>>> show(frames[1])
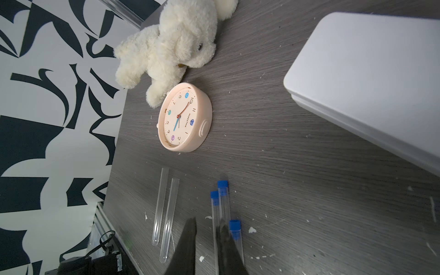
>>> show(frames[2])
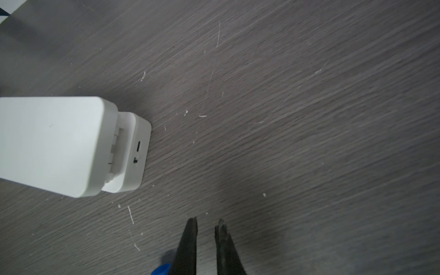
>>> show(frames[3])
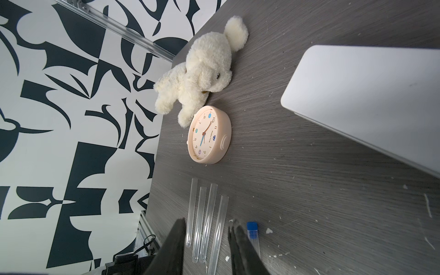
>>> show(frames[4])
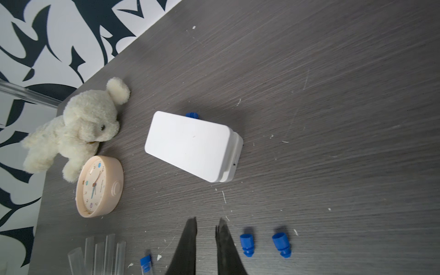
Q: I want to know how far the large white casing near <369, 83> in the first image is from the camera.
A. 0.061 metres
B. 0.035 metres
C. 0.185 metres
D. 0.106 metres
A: D
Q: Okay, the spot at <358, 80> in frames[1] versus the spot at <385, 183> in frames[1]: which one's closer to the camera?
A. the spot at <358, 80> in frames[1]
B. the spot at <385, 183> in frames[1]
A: A
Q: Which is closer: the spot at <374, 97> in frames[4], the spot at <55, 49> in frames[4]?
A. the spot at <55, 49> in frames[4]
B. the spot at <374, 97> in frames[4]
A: B
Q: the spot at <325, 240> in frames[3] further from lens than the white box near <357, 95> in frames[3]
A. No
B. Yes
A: B
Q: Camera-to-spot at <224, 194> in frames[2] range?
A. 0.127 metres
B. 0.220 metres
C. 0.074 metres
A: A
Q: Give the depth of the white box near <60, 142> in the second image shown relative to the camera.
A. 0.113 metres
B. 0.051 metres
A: A
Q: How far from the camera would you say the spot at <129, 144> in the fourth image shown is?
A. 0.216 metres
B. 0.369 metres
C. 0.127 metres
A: B
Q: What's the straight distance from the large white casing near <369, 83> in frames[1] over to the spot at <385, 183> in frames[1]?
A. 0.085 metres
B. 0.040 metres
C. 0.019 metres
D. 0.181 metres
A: A
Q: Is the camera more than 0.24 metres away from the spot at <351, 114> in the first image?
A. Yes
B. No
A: B
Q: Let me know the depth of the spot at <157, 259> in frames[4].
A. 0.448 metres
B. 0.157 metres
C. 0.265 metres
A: C
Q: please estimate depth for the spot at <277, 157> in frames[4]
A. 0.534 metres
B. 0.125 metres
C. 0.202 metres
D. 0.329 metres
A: C
